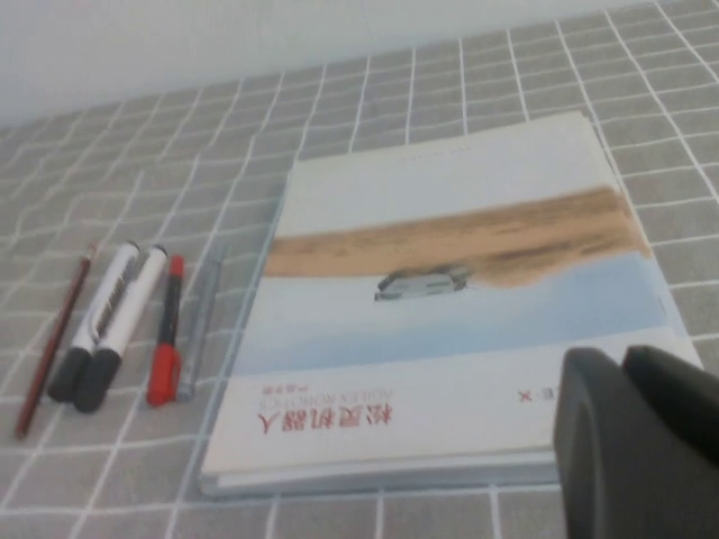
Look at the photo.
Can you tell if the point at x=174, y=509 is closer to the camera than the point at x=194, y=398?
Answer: Yes.
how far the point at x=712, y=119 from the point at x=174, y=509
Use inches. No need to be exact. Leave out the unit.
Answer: 17
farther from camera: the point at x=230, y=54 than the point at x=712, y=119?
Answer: Yes.
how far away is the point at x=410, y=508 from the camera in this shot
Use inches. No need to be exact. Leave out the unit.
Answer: 11
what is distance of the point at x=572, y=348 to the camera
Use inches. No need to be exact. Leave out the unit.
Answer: 12
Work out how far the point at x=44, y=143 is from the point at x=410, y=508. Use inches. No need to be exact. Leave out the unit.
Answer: 26
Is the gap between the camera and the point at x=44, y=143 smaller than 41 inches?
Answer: Yes.
